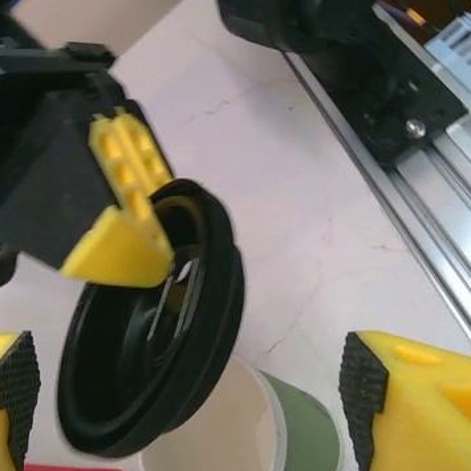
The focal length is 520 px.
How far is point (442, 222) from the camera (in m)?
0.340
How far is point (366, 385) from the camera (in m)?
0.081
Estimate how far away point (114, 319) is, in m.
0.199
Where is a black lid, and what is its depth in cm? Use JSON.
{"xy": [146, 352], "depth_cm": 18.7}
